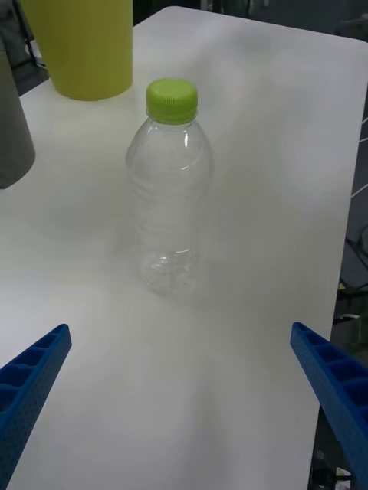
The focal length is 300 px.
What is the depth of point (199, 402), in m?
0.269
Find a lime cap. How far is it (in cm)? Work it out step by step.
Pixel: (172, 99)
Opposite edges: (146, 101), (197, 101)
Apparent size = 197 - 146 = 51 px
True size: about 3.1 cm
Depth = focal length * true size / apparent size = 300 * 3.1 / 51 = 18.2 cm
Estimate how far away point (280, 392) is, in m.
0.277
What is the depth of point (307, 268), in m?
0.359
